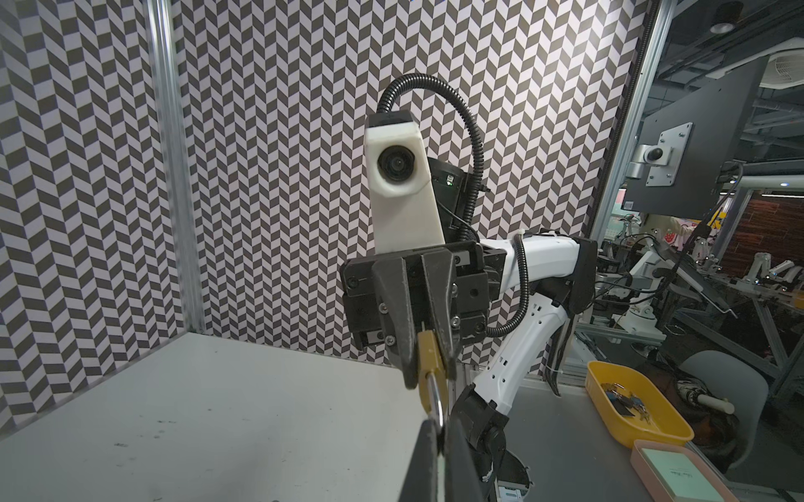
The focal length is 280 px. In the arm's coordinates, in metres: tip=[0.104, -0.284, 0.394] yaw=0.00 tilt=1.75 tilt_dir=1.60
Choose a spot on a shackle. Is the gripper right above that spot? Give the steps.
Shackle: at (434, 404)
Spot straight below the gripper: below the picture
Gap right in the picture ≈ 0.000 m
Gap up in the picture ≈ 0.011 m
Picture right, in the arm's axes = (cos(yaw), sin(yaw)) = (cos(0.00), sin(0.00)) = (1.000, 0.000)
Picture up, in the arm's axes = (-sin(yaw), cos(yaw)) = (0.000, 1.000)
Move = gap right × picture right + gap up × picture up = 0.000 × (1.000, 0.000) + 0.011 × (0.000, 1.000) = (0.000, 0.011) m
Goal = tip + move = (0.104, -0.284) + (0.000, 0.011) = (0.104, -0.273) m
Length of the move = √(0.000² + 0.011²) = 0.011 m
Lined up (within 0.02 m)? 0.011 < 0.02, so yes
